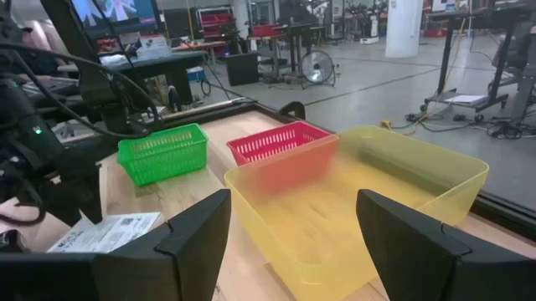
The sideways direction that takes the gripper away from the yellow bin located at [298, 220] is left.
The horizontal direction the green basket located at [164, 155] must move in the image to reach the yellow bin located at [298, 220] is right.
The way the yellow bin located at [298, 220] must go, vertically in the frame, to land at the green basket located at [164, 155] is up.
